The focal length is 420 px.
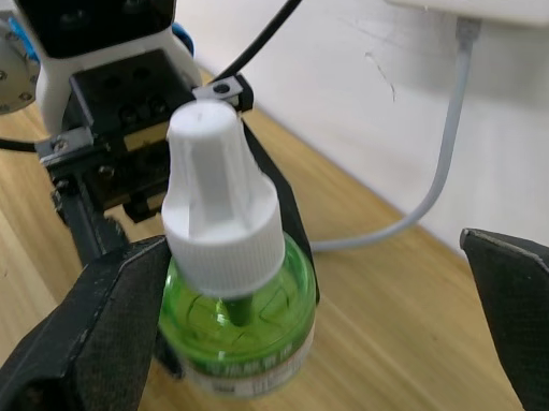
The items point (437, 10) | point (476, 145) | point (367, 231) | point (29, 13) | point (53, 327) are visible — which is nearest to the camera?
point (53, 327)

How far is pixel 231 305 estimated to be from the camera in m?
0.102

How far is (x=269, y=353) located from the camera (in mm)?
107

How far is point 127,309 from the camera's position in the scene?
7.4 cm

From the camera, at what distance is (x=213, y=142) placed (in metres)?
0.080

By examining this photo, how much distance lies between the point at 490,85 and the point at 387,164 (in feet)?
0.352

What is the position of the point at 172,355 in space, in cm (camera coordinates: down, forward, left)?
(4.4, 12.3, 3.0)

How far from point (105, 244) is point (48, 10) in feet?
0.231

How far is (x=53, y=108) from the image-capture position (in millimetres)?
147

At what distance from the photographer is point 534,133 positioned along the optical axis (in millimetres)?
217

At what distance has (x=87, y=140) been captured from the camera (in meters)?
0.138

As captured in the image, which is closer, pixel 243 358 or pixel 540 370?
pixel 540 370

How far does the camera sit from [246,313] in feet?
0.340

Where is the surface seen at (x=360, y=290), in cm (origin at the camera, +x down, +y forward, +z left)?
(6.0, 29.5, -6.1)

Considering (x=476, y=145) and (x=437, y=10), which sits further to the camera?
(x=476, y=145)

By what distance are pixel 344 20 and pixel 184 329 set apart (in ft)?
0.776

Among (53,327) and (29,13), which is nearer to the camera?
(53,327)

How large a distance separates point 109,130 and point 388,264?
0.233 meters

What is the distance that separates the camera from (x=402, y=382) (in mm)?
257

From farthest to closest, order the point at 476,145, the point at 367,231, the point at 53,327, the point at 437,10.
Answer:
the point at 367,231 → the point at 476,145 → the point at 437,10 → the point at 53,327

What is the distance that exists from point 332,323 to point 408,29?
19.0 centimetres

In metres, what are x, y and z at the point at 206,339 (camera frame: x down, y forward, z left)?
(0.034, 0.105, 0.017)

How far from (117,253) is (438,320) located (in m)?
0.255
